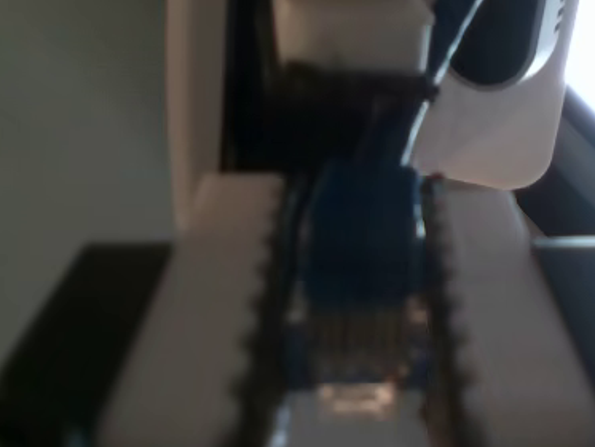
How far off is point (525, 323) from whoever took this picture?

0.091 m

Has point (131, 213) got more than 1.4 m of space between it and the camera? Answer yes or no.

yes

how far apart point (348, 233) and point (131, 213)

2.407 m

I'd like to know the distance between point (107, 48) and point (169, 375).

2.558 m

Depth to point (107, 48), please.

2.552 m

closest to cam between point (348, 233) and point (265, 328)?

point (265, 328)

